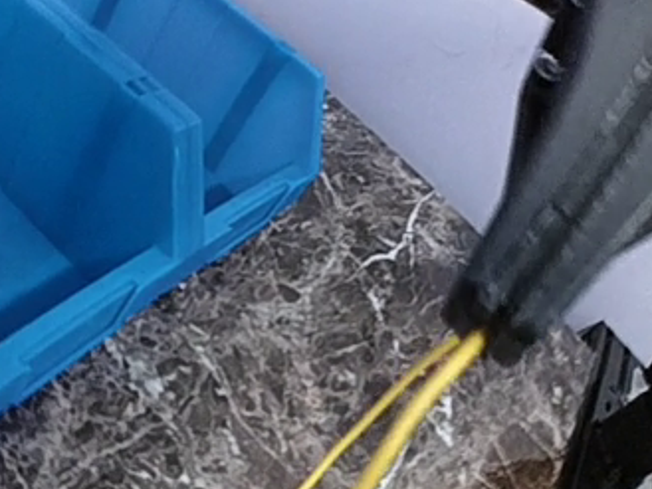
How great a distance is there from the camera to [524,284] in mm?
87

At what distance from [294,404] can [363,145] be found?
34.0 cm

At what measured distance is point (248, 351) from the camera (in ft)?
1.28

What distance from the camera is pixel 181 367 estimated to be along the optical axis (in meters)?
0.35

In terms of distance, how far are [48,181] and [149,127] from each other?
0.08 m

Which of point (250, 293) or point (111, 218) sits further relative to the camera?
point (250, 293)

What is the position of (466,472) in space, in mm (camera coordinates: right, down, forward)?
(95, 148, 426)

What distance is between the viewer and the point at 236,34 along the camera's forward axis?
0.43 metres

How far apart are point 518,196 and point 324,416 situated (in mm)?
320

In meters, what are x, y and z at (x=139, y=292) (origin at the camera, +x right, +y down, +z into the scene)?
(-0.085, 0.021, 0.301)

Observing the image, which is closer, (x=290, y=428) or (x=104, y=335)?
(x=104, y=335)

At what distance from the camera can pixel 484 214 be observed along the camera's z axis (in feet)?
2.45

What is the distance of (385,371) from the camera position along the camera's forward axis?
17.61 inches

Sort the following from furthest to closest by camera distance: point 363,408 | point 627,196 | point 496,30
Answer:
point 496,30, point 363,408, point 627,196

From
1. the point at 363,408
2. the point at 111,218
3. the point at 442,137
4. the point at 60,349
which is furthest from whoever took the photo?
the point at 442,137

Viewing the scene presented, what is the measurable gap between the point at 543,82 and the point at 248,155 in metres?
0.34

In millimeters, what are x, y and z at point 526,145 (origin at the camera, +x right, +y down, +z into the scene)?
(39, -20, 127)

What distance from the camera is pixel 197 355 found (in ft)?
1.20

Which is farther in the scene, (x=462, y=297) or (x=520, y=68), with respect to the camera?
(x=520, y=68)

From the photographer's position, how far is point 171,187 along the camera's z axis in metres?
0.31

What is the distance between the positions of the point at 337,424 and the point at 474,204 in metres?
0.42

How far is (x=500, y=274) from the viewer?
0.09 meters

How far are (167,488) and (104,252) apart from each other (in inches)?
4.93
